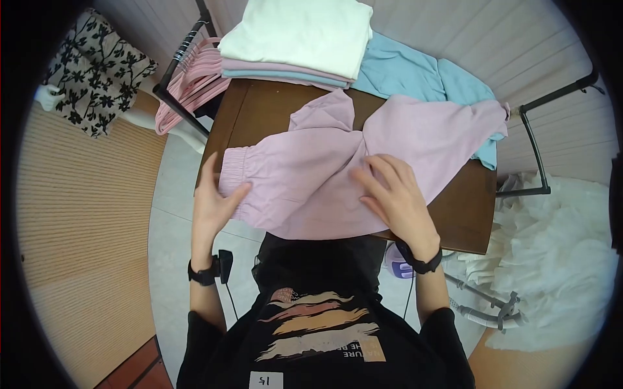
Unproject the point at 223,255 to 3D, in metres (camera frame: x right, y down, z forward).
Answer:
(-0.184, 0.097, 0.333)

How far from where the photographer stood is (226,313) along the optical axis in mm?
358

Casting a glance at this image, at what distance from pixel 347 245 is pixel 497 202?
3.990 feet

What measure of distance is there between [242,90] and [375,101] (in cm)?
30.9

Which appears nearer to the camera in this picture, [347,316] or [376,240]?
[347,316]

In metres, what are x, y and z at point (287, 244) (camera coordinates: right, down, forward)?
(-0.094, 0.113, 0.534)

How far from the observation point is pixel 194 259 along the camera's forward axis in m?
0.279

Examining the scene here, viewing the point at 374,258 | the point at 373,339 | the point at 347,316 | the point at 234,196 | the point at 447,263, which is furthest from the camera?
the point at 447,263

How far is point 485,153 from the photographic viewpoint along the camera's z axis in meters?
0.393

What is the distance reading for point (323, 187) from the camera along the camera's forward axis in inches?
14.39

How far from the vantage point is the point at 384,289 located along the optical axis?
1.107 meters

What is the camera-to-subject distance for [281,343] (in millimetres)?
205

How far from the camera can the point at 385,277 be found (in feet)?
3.652

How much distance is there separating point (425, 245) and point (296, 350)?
254 mm

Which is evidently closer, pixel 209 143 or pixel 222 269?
pixel 222 269

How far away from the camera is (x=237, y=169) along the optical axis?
0.345 meters

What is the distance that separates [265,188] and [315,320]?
0.246m

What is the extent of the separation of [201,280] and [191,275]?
0.068ft

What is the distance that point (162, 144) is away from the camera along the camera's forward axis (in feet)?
3.393

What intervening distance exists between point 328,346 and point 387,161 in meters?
0.279

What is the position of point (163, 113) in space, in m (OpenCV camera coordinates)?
(-0.480, -0.271, 0.410)

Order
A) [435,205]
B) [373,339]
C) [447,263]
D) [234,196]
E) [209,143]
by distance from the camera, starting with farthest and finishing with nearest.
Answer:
[447,263] > [435,205] > [209,143] > [234,196] > [373,339]

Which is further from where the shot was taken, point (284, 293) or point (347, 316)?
point (284, 293)
